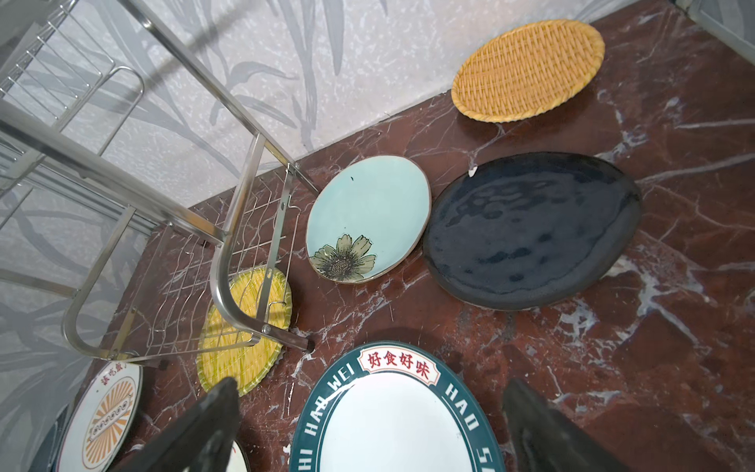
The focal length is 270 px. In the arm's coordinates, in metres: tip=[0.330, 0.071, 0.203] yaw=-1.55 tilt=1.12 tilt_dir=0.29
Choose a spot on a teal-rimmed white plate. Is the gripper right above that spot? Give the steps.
Teal-rimmed white plate: at (391, 413)
Spot straight below the gripper: (463, 410)
Error right in the picture ≈ -0.071 m
Error up in the picture ≈ -0.001 m
Picture right, in the arm's axes = (cos(yaw), sin(yaw)) = (cos(-1.55), sin(-1.55)) = (0.021, -1.000)
Picture up, in the arm's axes = (-sin(yaw), cos(yaw)) = (1.000, 0.021)
Move = error right × picture right + error up × picture up = -0.071 × (0.021, -1.000) + (-0.001) × (1.000, 0.021) = (-0.002, 0.071) m
Goal = tip + move = (0.330, 0.071) + (-0.002, 0.071) = (0.328, 0.142) m
Length of the move = √((-0.002)² + 0.071²) = 0.071 m
Lined up (within 0.02 m)? 0.071 ≥ 0.02, so no
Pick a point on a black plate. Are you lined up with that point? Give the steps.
Black plate: at (533, 225)
Spot straight below the gripper: (463, 410)
Error right in the picture ≈ 0.100 m
Error up in the picture ≈ 0.154 m
Picture right, in the arm's axes = (cos(yaw), sin(yaw)) = (cos(-1.55), sin(-1.55)) = (0.021, -1.000)
Picture up, in the arm's axes = (-sin(yaw), cos(yaw)) = (1.000, 0.021)
Move = error right × picture right + error up × picture up = 0.100 × (0.021, -1.000) + 0.154 × (1.000, 0.021) = (0.156, -0.097) m
Goal = tip + move = (0.330, 0.071) + (0.156, -0.097) = (0.486, -0.026) m
Length of the move = √(0.156² + (-0.097)²) = 0.184 m
Lined up (within 0.02 m)? 0.184 ≥ 0.02, so no
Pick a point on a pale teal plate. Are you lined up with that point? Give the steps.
Pale teal plate: at (371, 210)
Spot straight below the gripper: (463, 410)
Error right in the picture ≈ -0.088 m
Error up in the picture ≈ 0.241 m
Picture right, in the arm's axes = (cos(yaw), sin(yaw)) = (cos(-1.55), sin(-1.55)) = (0.021, -1.000)
Picture up, in the arm's axes = (-sin(yaw), cos(yaw)) = (1.000, 0.021)
Move = error right × picture right + error up × picture up = -0.088 × (0.021, -1.000) + 0.241 × (1.000, 0.021) = (0.239, 0.093) m
Goal = tip + move = (0.330, 0.071) + (0.239, 0.093) = (0.569, 0.164) m
Length of the move = √(0.239² + 0.093²) = 0.256 m
Lined up (within 0.02 m)? 0.256 ≥ 0.02, so no
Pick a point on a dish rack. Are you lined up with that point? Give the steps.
Dish rack: at (226, 241)
Spot straight below the gripper: (463, 410)
Error right in the picture ≈ -0.179 m
Error up in the picture ≈ 0.136 m
Picture right, in the arm's axes = (cos(yaw), sin(yaw)) = (cos(-1.55), sin(-1.55)) = (0.021, -1.000)
Picture up, in the arm's axes = (-sin(yaw), cos(yaw)) = (1.000, 0.021)
Move = error right × picture right + error up × picture up = -0.179 × (0.021, -1.000) + 0.136 × (1.000, 0.021) = (0.132, 0.182) m
Goal = tip + move = (0.330, 0.071) + (0.132, 0.182) = (0.462, 0.253) m
Length of the move = √(0.132² + 0.182²) = 0.225 m
Lined up (within 0.02 m)? 0.225 ≥ 0.02, so no
